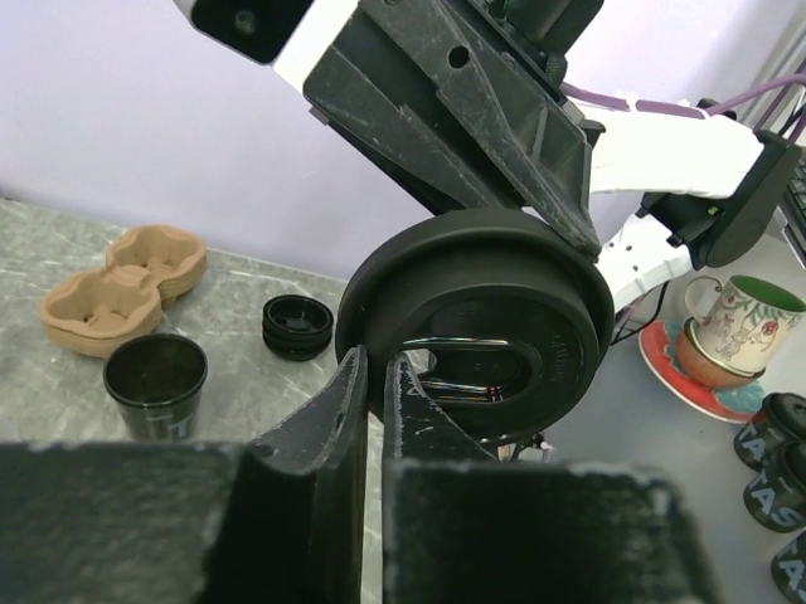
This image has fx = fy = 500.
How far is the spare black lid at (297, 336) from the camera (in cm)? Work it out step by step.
Real span: about 8.9 cm
Edges: (297, 295), (297, 361)
Span in the image = 361 - 295 = 66 px
Distance from the camera = focal length * real span / span in the image = 500 * 8.9 / 66 = 67.4 cm
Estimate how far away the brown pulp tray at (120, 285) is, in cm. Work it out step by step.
Real span: about 21.3 cm
Edges: (59, 344), (195, 237)
Span in the image = sqrt((195 - 59)^2 + (344 - 237)^2) = 173 px
Distance from the camera = focal length * real span / span in the image = 500 * 21.3 / 173 = 61.6 cm
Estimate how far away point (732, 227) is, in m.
0.42
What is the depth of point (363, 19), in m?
0.17
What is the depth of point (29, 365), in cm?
53.8
